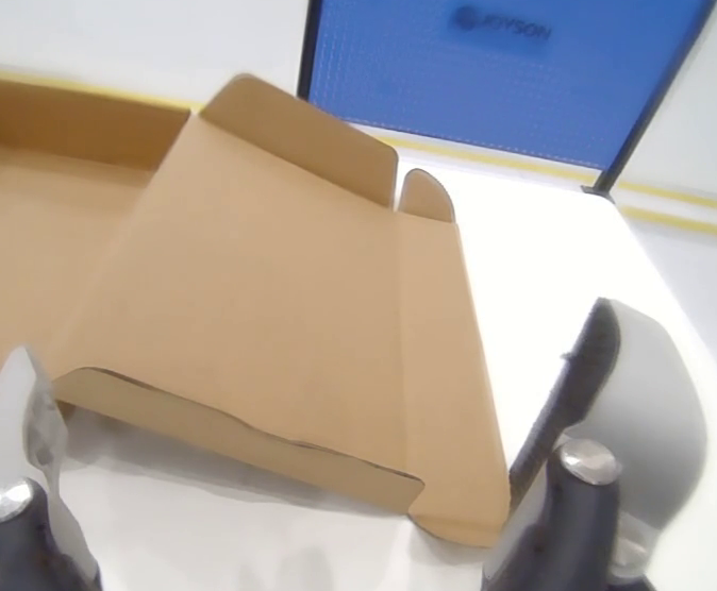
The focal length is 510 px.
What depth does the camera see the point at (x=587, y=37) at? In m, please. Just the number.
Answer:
2.189
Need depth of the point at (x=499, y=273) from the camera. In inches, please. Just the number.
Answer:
19.1
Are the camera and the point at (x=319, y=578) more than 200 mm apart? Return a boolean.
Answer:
True
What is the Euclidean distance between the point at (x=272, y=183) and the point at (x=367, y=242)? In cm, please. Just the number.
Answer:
9.5
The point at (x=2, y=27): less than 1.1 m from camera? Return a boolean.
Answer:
False
